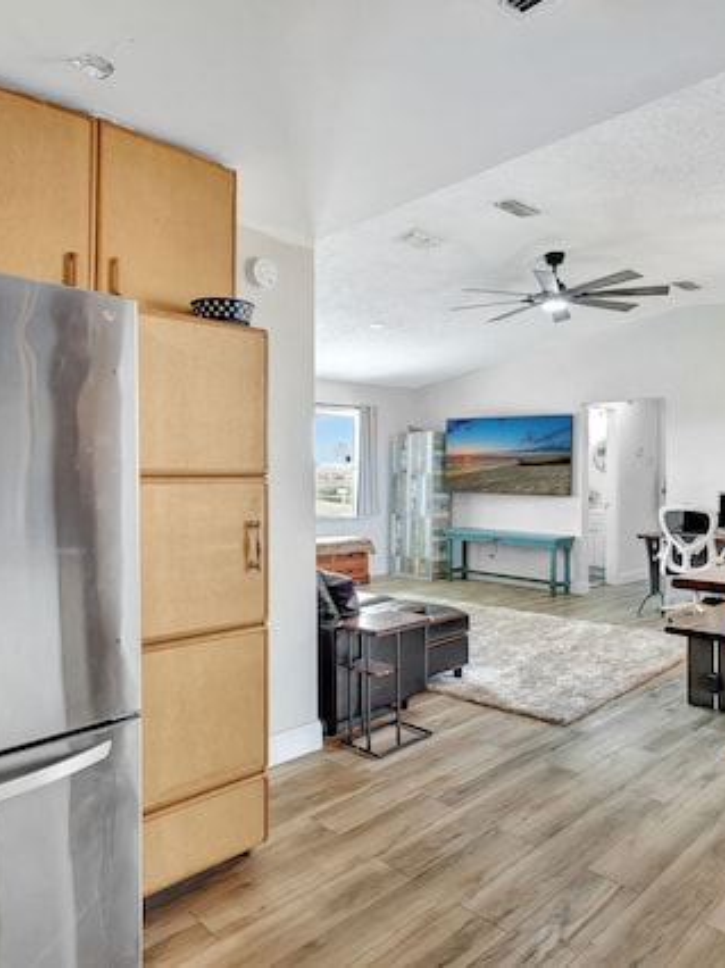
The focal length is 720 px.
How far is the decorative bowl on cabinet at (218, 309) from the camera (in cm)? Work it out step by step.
Edge pixels: (189, 303), (254, 313)
Actual size ≈ 21.3 cm
Size in the image = √((254 − 189)² + (313 − 303)²) = 66 px
Depth = focal length × actual size / size in the image = 720 × 21.3 / 66 = 232.4 cm
